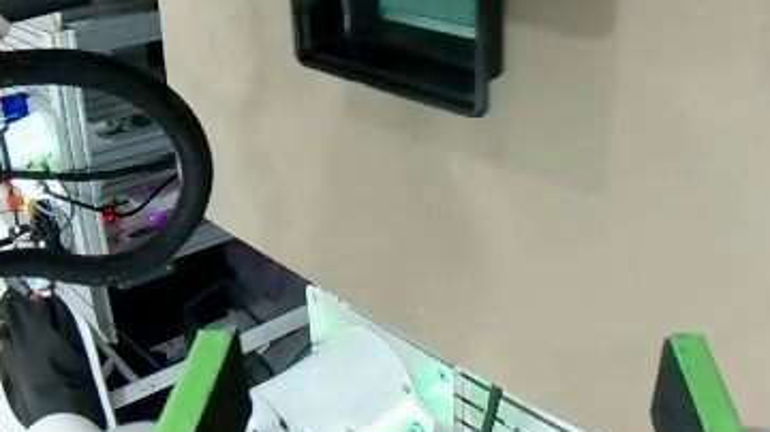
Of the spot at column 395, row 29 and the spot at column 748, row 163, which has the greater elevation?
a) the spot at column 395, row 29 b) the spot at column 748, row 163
a) the spot at column 395, row 29

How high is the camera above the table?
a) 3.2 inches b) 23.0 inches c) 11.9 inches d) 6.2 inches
c) 11.9 inches

